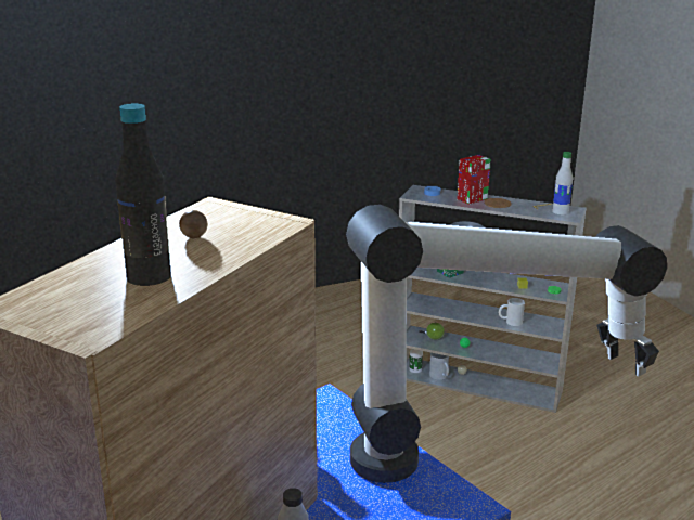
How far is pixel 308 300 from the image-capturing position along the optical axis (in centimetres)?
135.8

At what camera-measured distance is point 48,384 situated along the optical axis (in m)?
0.993

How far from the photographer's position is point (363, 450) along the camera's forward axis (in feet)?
5.307

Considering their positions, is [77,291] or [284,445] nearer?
[77,291]

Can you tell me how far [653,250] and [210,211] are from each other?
2.651ft

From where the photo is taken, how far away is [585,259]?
1541 millimetres

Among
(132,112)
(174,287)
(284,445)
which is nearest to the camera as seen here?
(132,112)

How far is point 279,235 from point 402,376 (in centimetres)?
41.5

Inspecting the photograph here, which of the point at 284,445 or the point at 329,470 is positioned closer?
the point at 284,445

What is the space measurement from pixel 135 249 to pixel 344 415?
818 millimetres

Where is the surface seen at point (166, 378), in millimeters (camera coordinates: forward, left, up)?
(1073, 229, -150)

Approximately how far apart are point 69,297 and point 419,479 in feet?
2.620

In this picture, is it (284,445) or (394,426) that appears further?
(394,426)

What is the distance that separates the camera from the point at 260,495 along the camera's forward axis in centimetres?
135.3

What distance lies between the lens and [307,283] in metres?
1.343

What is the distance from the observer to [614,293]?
1.624m

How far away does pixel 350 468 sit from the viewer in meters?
1.622

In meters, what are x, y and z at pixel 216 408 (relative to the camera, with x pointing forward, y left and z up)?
(1.188, 0.183, -0.209)

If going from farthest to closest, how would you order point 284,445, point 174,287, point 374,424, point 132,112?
point 374,424 → point 284,445 → point 174,287 → point 132,112

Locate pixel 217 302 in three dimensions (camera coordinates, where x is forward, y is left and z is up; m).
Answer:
(1.137, 0.174, -0.057)

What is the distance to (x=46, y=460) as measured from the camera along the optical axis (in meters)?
1.055

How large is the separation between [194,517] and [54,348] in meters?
0.371

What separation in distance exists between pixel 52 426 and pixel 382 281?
1.949 feet
